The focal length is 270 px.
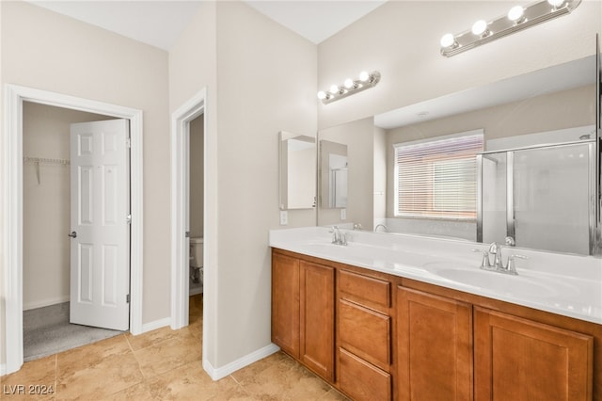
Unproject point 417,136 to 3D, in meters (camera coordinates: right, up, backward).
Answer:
(0.81, 0.44, -1.90)

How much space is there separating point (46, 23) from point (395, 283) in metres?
3.13

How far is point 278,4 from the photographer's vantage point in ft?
6.80

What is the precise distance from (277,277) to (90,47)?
249 centimetres

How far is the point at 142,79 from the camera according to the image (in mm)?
2592

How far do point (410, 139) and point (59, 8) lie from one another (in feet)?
9.39

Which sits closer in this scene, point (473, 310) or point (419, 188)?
point (473, 310)

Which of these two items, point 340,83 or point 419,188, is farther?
point 340,83

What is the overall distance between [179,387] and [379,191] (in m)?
1.96

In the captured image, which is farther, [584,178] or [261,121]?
[261,121]

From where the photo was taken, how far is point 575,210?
1298mm

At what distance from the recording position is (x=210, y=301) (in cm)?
201

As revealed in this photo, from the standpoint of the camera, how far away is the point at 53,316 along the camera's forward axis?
2.77 meters

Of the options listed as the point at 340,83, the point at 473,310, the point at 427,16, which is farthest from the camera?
the point at 340,83

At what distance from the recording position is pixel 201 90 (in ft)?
6.83

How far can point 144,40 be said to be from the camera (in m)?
2.57

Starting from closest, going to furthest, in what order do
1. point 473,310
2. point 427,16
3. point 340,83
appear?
1. point 473,310
2. point 427,16
3. point 340,83

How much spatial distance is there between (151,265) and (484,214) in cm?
277

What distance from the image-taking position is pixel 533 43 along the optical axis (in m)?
1.41

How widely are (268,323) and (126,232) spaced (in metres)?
1.58

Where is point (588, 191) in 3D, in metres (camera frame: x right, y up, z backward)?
(1.32, 0.04, -1.26)

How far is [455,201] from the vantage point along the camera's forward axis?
67.1 inches

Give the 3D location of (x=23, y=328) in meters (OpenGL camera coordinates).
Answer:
(-2.59, -1.20, -2.56)
